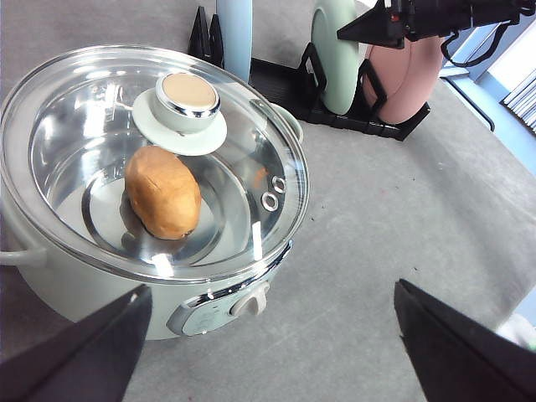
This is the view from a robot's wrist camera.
To separate the lid at <71, 136> from the potato at <161, 186> by inserting the gripper between them, on which side of the lid at <71, 136> does it enter in the image, left or right?
Answer:
right
If the potato at <161, 186> got shoved away from the lid at <71, 136>, would it move to the right from the camera's view?
Answer:
yes
